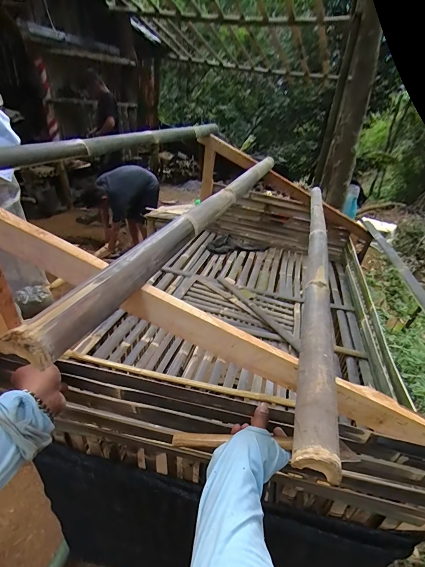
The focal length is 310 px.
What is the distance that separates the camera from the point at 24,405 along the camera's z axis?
1.295 ft

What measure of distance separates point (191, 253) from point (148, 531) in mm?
1182

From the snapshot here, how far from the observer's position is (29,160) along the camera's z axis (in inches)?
26.28

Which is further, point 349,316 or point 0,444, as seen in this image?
point 349,316

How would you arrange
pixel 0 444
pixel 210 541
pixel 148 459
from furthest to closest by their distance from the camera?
1. pixel 148 459
2. pixel 0 444
3. pixel 210 541

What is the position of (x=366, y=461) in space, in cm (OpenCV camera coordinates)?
(26.1, 29.9, 44.7)

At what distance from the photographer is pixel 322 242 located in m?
0.914

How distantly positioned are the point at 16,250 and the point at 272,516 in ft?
2.308

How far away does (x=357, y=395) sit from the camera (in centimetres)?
42.4

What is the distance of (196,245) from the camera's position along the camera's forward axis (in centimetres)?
168.7

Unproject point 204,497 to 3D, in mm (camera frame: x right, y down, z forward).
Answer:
(-9, 272, 332)

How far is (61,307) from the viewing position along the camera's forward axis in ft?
1.092

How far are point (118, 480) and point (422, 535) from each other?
655mm

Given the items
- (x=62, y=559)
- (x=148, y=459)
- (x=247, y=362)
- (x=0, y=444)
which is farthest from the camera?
(x=62, y=559)

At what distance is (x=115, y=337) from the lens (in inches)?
36.62

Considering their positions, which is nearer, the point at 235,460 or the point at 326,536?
the point at 235,460

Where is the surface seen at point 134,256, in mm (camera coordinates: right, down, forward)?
(-113, -29, 477)

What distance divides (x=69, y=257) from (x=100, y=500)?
68.1 centimetres

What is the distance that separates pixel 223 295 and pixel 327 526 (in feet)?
2.763

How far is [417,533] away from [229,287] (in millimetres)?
978

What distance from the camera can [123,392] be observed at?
1.697 ft

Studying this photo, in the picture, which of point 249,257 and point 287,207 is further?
point 287,207

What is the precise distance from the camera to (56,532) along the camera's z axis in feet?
3.472
